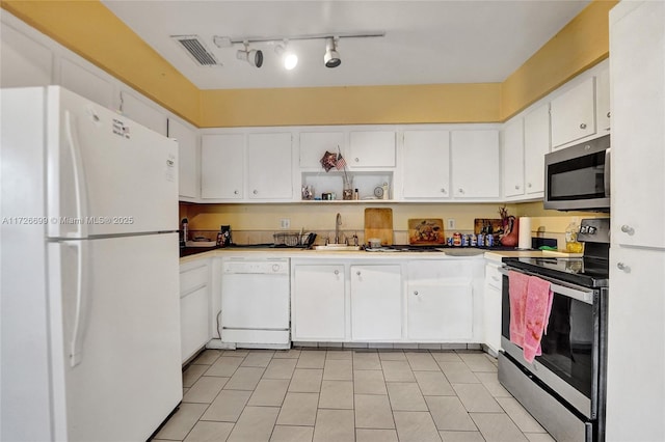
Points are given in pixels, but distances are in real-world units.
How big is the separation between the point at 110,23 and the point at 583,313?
3189mm

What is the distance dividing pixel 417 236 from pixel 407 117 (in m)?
1.22

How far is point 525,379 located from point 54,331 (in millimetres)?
2387

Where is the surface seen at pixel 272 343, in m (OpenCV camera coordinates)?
(-0.54, 1.11, 2.71)

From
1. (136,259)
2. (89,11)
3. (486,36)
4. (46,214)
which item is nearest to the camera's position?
(46,214)

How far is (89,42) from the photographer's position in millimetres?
1793

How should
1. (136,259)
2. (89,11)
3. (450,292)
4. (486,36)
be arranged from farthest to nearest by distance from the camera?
(450,292)
(486,36)
(89,11)
(136,259)

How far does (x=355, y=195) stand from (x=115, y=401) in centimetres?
240

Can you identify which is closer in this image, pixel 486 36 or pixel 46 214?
pixel 46 214

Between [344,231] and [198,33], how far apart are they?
2146mm

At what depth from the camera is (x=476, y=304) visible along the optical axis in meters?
2.62

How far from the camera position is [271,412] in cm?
184

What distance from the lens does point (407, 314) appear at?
2.64 m

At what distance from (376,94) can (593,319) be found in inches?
96.8

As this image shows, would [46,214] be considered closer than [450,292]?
Yes

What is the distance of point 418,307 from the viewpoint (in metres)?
2.63

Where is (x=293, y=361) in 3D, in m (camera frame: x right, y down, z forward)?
(-0.32, 1.17, 2.50)

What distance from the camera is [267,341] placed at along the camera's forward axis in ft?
8.85

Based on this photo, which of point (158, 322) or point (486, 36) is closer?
point (158, 322)

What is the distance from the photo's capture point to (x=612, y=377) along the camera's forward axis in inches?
50.8

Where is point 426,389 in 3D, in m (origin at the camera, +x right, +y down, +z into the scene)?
(0.65, 1.16, 2.08)

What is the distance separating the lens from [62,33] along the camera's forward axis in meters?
1.63

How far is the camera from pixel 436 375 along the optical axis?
228 cm
